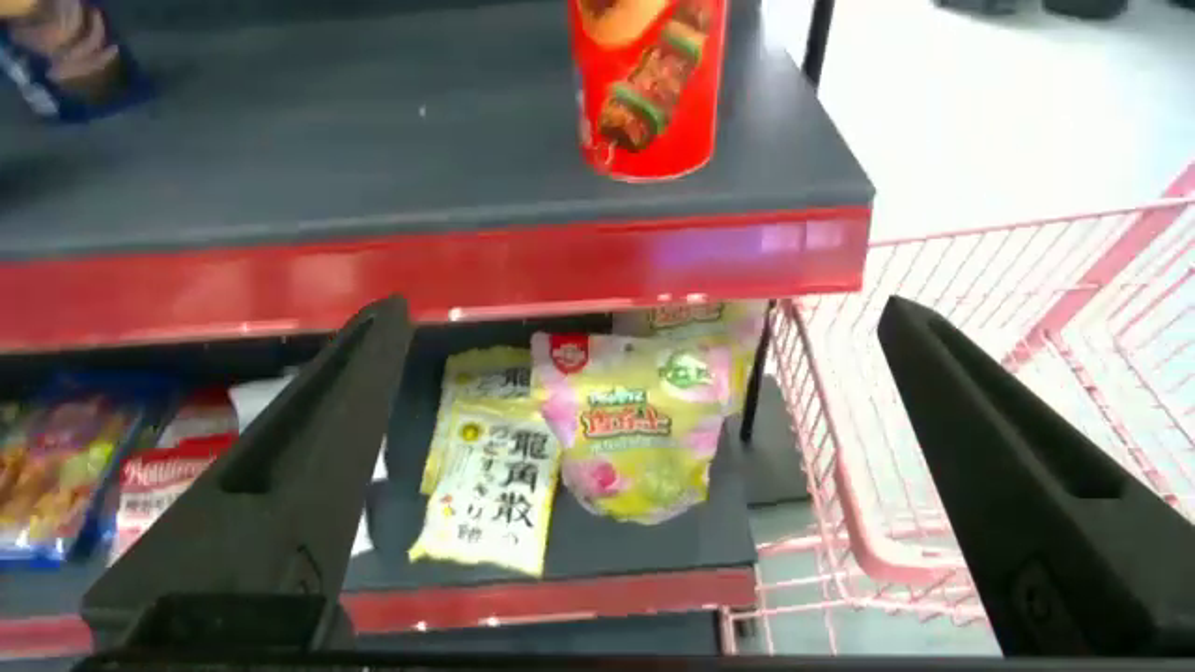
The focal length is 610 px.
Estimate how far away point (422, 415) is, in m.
0.726
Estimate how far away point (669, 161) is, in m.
0.277
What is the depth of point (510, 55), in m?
0.405
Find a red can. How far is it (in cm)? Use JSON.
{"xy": [648, 43], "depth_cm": 23.8}
